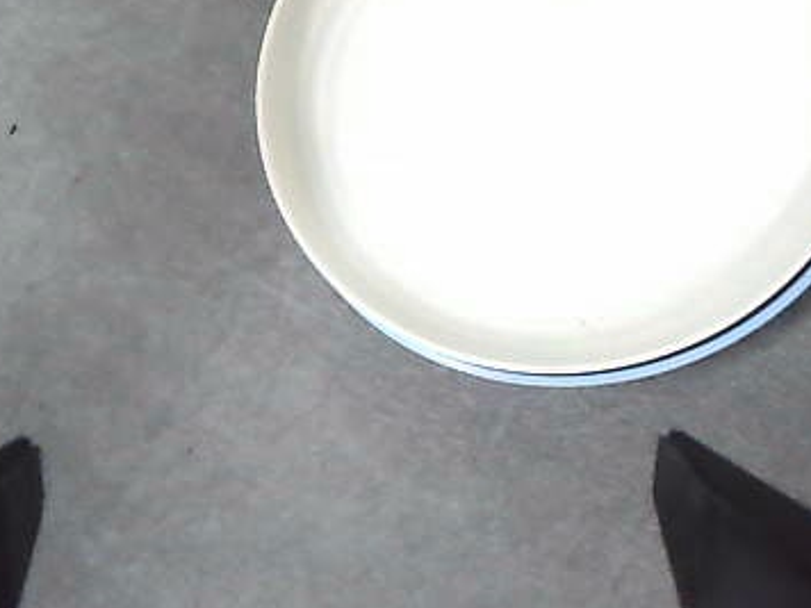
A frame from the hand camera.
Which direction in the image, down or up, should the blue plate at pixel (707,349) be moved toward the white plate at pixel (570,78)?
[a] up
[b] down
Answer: a
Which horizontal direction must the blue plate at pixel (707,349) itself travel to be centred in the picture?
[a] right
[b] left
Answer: b
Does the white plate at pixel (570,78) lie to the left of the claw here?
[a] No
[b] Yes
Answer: a
